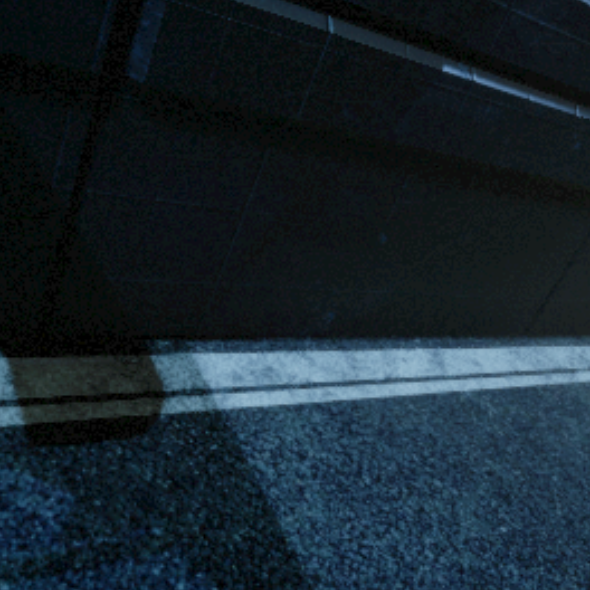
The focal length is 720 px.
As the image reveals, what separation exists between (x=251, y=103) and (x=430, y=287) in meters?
3.35

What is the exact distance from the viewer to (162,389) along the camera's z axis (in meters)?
6.02

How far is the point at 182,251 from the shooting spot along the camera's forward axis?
600 cm

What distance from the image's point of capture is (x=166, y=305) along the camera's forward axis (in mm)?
6286

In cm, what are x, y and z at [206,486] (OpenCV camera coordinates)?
(-60, 138, 533)

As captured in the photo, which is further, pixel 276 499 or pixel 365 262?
pixel 365 262

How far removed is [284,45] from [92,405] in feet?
9.83

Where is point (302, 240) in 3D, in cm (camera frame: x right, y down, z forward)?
(11, -50, 648)

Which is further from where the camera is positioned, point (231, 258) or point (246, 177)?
point (231, 258)

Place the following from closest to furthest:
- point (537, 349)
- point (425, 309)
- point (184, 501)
point (184, 501), point (425, 309), point (537, 349)

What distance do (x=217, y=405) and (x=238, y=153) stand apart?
2080 mm

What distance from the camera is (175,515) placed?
503 centimetres

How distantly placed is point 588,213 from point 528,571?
172 inches

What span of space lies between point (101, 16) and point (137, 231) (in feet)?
5.70

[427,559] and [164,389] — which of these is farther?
[164,389]

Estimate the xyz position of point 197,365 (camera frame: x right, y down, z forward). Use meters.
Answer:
(-0.81, 0.61, 6.44)

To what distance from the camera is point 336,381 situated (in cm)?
697

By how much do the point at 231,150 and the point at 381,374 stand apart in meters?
2.94

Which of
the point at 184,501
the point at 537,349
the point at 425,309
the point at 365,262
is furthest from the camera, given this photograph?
the point at 537,349

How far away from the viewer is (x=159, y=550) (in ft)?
15.6

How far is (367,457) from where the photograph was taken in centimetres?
620

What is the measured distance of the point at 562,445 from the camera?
24.4ft

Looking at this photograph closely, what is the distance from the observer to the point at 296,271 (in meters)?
6.69
